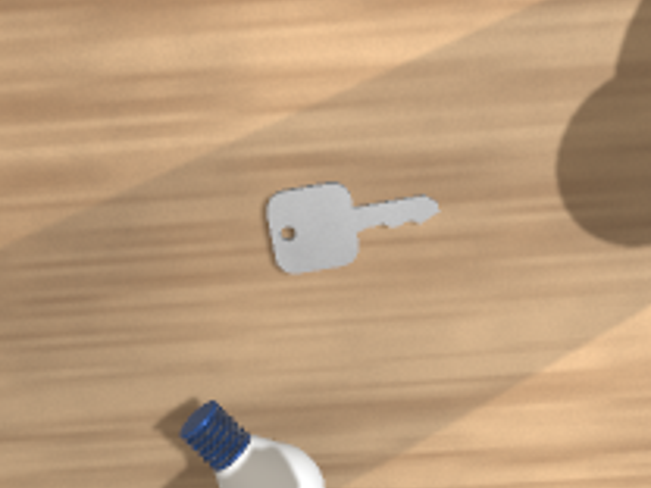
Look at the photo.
### For this image, determine the depth of the bulb at 258,477. I need it in centimetres. Leave out the unit.
21.3

### What distance separates the key at 333,223 from the camera? I need it in centimetres. Leave out the unit.
21.6

### How far away does pixel 486,273 sit from the point where this was shot? I need it in centimetres. Leave out the unit.
22.4

### How far is pixel 646,195 from me, looking through this camera? I need it in centimetres. Leave out the unit.
21.9

